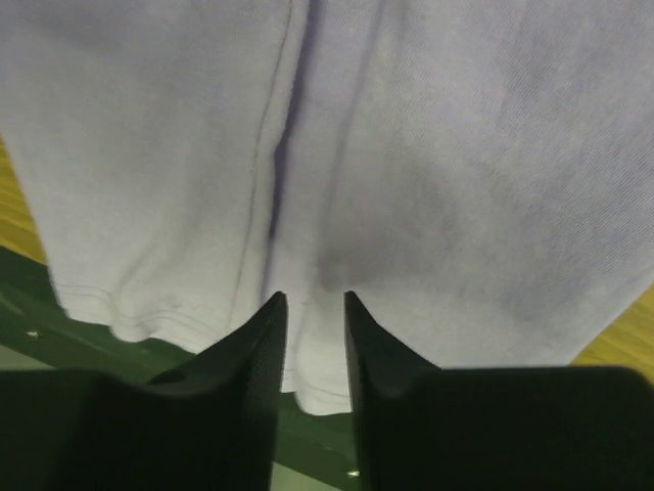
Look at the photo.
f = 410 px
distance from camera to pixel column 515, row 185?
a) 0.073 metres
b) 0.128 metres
b) 0.128 metres
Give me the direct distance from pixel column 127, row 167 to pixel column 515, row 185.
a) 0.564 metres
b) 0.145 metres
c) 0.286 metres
b) 0.145 metres
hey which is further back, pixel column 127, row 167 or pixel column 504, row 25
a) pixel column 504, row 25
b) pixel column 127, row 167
b) pixel column 127, row 167
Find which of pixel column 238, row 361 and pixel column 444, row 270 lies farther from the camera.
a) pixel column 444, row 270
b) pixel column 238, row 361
a) pixel column 444, row 270
